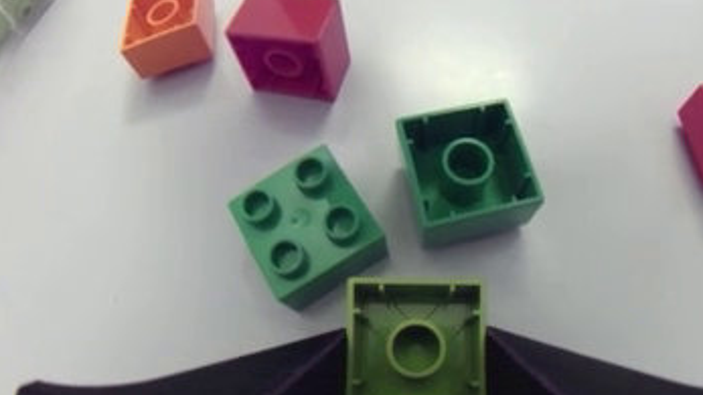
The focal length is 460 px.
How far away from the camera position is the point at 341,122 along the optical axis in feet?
0.488

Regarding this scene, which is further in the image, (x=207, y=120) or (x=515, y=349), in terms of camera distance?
(x=207, y=120)

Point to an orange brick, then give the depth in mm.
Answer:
(167,25), 153 mm

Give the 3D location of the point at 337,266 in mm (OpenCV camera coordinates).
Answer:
(-4, 17, 114)

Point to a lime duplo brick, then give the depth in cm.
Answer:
(416, 347), 10.5 cm

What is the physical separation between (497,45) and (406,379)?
11.8 cm

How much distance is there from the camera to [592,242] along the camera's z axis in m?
0.123

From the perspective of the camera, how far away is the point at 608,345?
0.365 feet

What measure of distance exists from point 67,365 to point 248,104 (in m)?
0.112

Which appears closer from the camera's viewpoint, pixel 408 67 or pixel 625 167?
pixel 625 167

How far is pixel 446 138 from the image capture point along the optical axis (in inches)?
5.03

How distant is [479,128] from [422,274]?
0.044 m

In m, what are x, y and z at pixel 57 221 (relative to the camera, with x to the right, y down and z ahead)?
(-0.114, 0.008, 0.151)

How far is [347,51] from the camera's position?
149mm

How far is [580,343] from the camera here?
11.3cm

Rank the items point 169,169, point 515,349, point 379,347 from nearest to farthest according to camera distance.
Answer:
point 515,349 < point 379,347 < point 169,169

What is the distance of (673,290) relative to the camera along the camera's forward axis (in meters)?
0.114

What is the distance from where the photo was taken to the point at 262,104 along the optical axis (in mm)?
156

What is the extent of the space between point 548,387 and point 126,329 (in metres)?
0.127
